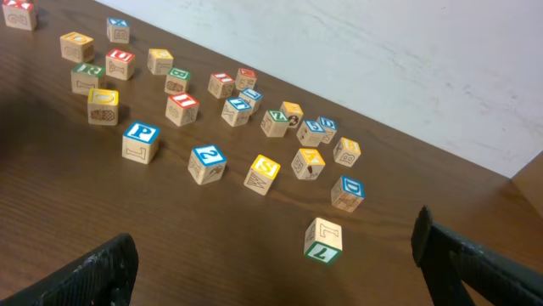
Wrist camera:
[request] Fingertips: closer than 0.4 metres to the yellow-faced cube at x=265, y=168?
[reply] Yes.
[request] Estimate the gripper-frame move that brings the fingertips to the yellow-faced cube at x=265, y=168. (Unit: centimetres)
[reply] 0.6 centimetres to the left / 7.9 centimetres down / 21.0 centimetres forward.
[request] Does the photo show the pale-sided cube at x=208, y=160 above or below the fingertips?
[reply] Above.
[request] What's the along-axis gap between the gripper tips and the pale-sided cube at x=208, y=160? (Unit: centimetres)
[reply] ~19.4 centimetres.
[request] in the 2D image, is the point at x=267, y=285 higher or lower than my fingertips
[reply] Lower.
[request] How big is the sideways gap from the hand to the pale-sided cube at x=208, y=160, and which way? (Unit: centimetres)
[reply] 6.7 centimetres to the left.
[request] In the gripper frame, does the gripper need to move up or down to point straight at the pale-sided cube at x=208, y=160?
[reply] Down.
